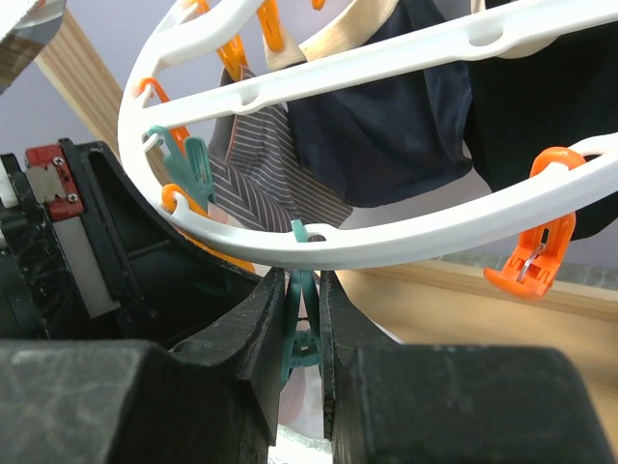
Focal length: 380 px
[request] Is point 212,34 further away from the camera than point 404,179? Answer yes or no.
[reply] no
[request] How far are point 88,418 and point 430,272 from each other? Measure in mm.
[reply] 559 mm
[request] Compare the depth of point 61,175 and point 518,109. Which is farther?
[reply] point 518,109
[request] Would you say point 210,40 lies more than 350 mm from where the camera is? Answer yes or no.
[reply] no
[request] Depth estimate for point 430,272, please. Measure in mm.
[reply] 556 mm
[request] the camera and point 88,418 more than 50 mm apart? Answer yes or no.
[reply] no
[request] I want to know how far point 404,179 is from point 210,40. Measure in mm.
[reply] 254 mm
